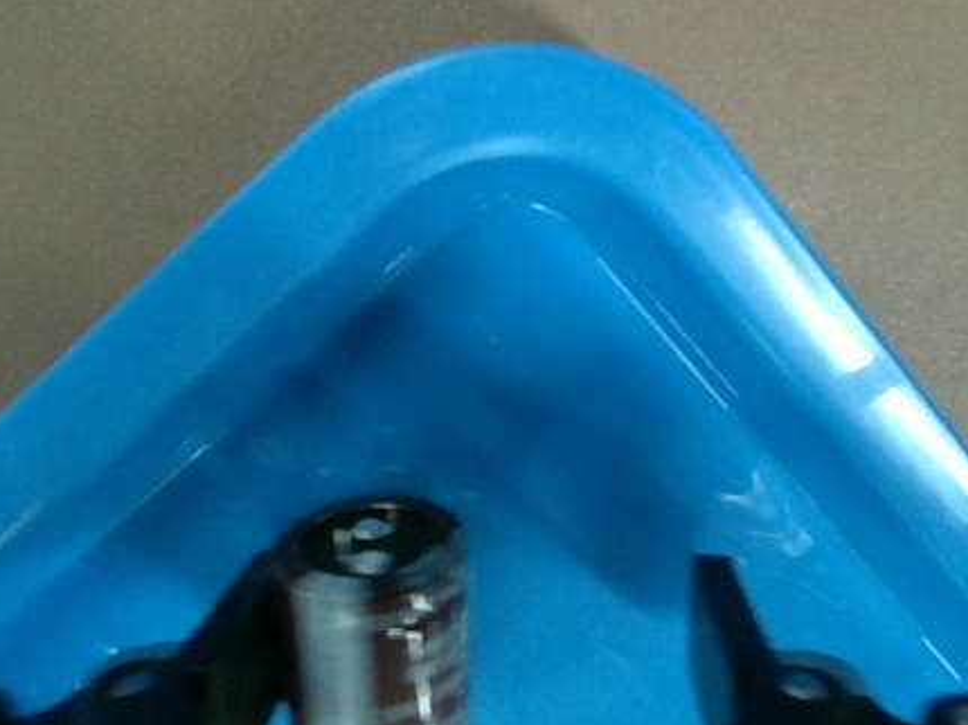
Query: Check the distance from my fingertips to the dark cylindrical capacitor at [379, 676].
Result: ~4.3 cm.
